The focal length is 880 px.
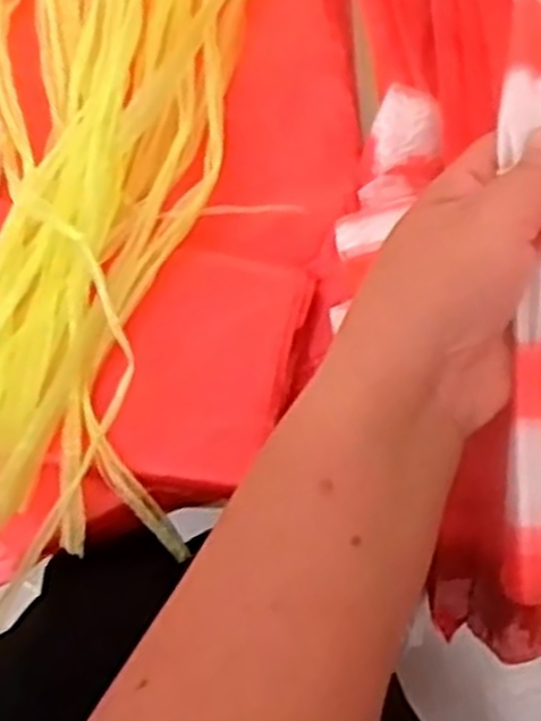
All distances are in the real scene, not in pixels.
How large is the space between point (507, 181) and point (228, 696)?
0.190 metres

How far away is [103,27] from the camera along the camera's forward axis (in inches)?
17.56

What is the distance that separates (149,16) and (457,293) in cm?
25.8

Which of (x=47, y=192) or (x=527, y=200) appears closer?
(x=527, y=200)

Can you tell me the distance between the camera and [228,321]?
425 mm

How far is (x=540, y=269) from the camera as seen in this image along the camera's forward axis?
1.046 ft

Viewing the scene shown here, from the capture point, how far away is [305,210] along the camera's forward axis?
0.436 metres

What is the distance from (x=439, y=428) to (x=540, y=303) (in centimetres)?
6.3

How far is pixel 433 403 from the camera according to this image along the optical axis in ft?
0.978

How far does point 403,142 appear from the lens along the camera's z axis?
0.420 metres

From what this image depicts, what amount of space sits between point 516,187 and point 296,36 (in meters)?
0.220

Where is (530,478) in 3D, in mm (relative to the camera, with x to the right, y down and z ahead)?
(94, 42, 318)

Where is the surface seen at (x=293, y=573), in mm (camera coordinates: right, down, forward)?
(8, 64, 281)

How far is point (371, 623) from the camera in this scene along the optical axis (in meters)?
0.290

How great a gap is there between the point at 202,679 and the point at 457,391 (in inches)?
4.70

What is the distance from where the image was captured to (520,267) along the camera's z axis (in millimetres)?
302

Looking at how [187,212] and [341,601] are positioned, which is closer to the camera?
[341,601]

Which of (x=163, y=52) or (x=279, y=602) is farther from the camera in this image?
(x=163, y=52)

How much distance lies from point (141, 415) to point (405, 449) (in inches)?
5.98

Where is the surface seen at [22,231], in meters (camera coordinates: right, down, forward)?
(-0.113, -0.060, 0.413)

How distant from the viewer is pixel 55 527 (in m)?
0.412
